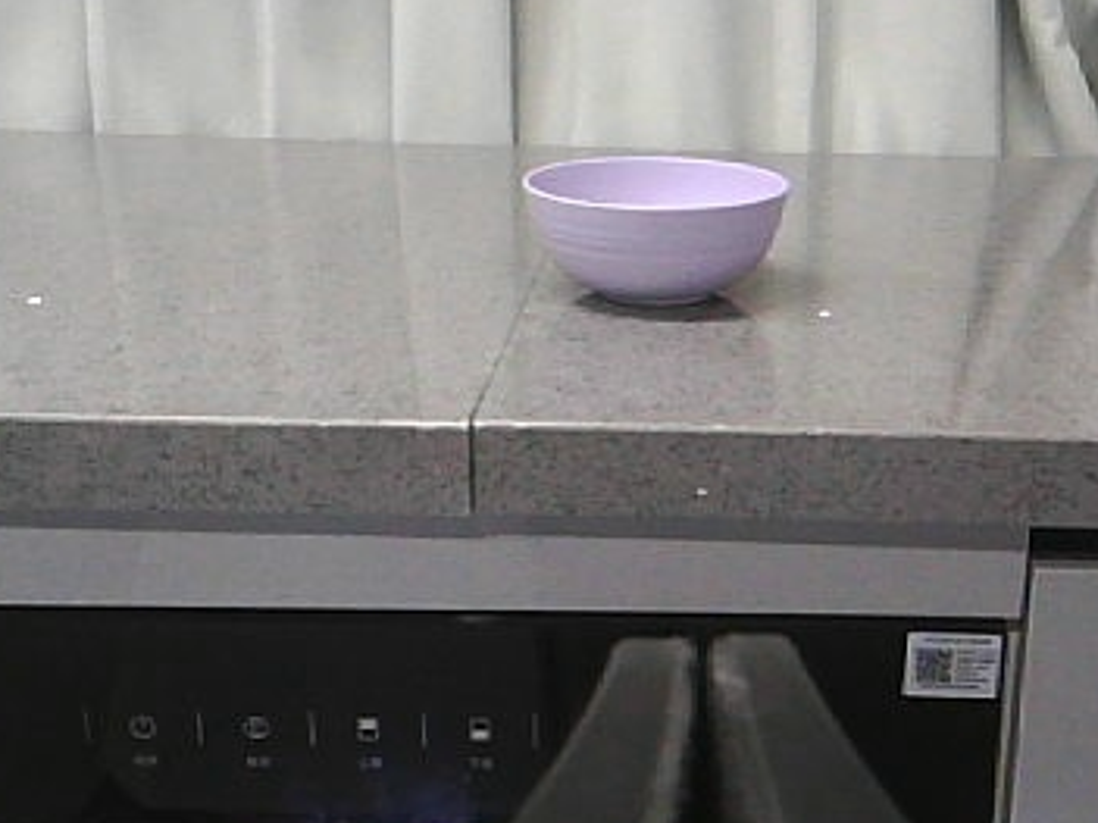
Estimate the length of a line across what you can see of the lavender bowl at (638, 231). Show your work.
Physical span ~ 11.4 cm
Endpoints: (539, 231), (774, 231)
Span in pixels = 774 - 539 = 235 px
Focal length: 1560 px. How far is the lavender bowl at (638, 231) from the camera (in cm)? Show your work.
Depth = focal length * physical span / span in pixels = 1560 * 11.4 / 235 = 75.7 cm
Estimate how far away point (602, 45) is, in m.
1.221
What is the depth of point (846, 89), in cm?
123.5
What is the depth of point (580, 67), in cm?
122.7
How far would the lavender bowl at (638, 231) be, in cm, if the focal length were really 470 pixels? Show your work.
Depth = focal length * physical span / span in pixels = 470 * 11.4 / 235 = 22.8 cm
